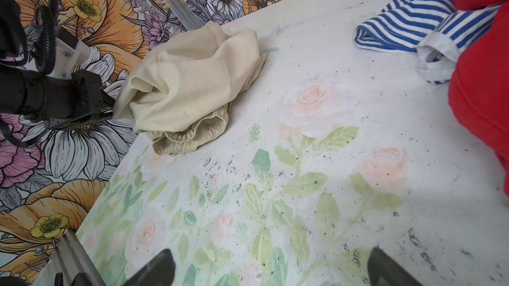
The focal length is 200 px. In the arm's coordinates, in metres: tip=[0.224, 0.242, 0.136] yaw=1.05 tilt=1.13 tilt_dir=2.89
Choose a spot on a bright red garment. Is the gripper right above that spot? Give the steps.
Bright red garment: at (502, 89)
Spot straight below the gripper: (335, 272)
Offset right in the picture ≈ 0.135 m
Offset up in the picture ≈ 0.081 m
Picture right, in the arm's axes = (cos(yaw), sin(yaw)) = (cos(1.05), sin(1.05)) = (0.498, 0.867)
Picture up, in the arm's axes = (-sin(yaw), cos(yaw)) = (-0.867, 0.498)
Move = offset right × picture right + offset up × picture up = 0.135 × (0.498, 0.867) + 0.081 × (-0.867, 0.498) = (-0.003, 0.157) m
Target = tip + move = (0.224, 0.242) + (-0.003, 0.157) = (0.221, 0.399) m
Distance to move = √((-0.003)² + 0.157²) = 0.157 m
Lined up (within 0.02 m)? 0.157 ≥ 0.02, so no
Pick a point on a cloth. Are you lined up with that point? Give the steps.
Cloth: at (420, 24)
Spot straight below the gripper: (335, 272)
Offset right in the picture ≈ 0.157 m
Offset up in the picture ≈ 0.245 m
Picture right, in the arm's axes = (cos(yaw), sin(yaw)) = (cos(1.05), sin(1.05)) = (0.498, 0.867)
Picture up, in the arm's axes = (-sin(yaw), cos(yaw)) = (-0.867, 0.498)
Move = offset right × picture right + offset up × picture up = 0.157 × (0.498, 0.867) + 0.245 × (-0.867, 0.498) = (-0.134, 0.258) m
Target = tip + move = (0.224, 0.242) + (-0.134, 0.258) = (0.090, 0.500) m
Distance to move = √((-0.134)² + 0.258²) = 0.291 m
Lined up (within 0.02 m)? 0.291 ≥ 0.02, so no
